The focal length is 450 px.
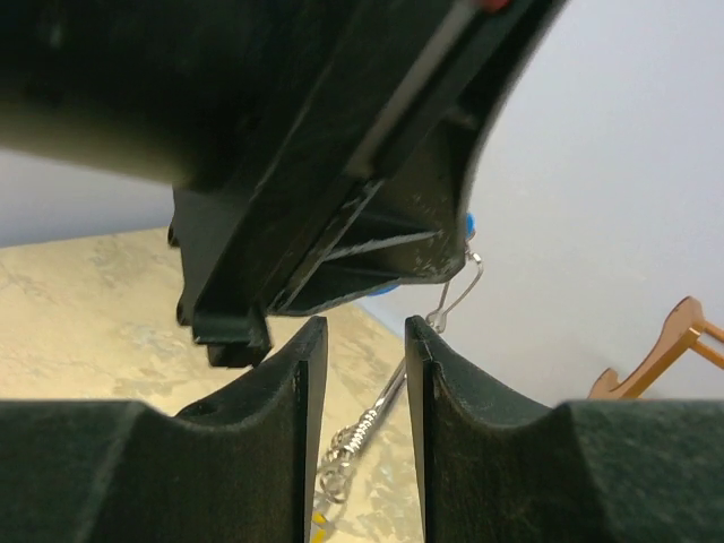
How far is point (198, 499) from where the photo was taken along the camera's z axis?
4.6 cm

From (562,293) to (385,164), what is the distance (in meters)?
0.64

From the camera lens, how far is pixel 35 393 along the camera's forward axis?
423 millimetres

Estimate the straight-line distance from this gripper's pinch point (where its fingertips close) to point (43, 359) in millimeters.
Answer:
462

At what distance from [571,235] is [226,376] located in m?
0.50

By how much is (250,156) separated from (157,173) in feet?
0.05

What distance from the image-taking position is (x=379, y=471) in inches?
20.08

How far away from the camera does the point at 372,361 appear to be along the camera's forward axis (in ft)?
2.22

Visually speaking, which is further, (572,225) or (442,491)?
(572,225)

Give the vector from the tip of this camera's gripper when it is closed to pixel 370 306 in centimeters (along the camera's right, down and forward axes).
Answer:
(0.3, 3.6, 66.1)

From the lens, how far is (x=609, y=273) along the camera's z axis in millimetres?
604

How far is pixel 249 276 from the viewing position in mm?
77

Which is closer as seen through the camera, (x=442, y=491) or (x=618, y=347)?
(x=442, y=491)

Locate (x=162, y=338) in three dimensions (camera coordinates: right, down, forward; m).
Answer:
(-0.255, 0.076, 0.545)

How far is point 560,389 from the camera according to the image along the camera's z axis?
0.67 metres

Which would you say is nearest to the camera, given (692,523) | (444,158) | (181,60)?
(692,523)

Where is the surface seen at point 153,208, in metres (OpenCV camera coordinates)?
(-0.373, -0.118, 0.761)

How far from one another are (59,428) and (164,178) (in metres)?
0.05

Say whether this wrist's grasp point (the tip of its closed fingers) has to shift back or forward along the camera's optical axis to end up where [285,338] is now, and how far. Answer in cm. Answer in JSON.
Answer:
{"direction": "forward", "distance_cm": 48.9}

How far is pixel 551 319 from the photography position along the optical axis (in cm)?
65.7

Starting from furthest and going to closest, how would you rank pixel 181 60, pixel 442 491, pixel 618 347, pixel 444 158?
1. pixel 618 347
2. pixel 444 158
3. pixel 442 491
4. pixel 181 60

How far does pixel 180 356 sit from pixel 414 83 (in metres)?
0.54

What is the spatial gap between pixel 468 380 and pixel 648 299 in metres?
0.61

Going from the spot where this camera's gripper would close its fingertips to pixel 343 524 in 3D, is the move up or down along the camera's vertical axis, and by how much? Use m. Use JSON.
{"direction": "down", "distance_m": 0.230}

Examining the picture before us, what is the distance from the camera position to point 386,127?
0.06 m

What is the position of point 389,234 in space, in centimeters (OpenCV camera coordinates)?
(0.5, -1.1, 11.5)
